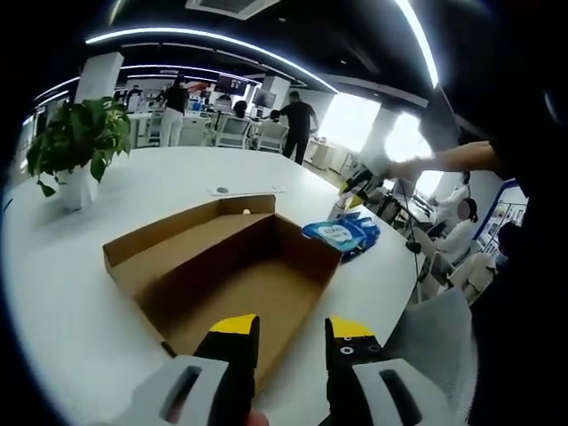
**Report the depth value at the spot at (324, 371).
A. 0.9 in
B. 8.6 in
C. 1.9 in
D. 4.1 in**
B

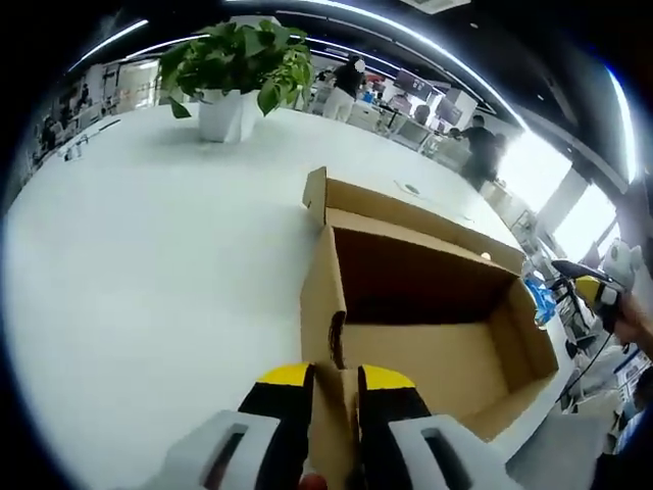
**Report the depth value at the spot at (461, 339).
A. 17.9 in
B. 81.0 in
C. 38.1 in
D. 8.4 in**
D

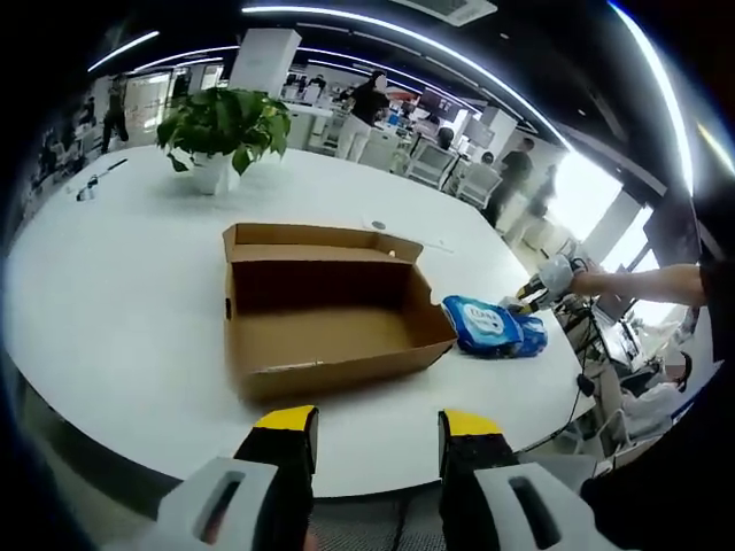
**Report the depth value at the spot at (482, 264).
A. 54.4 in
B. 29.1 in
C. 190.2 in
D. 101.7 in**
B

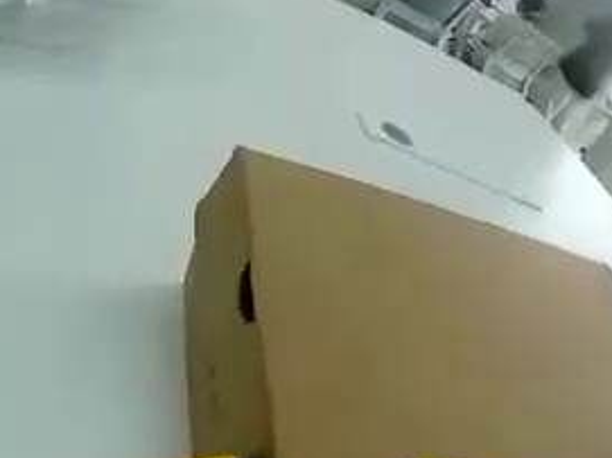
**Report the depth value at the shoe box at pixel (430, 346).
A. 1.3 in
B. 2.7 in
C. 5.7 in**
C

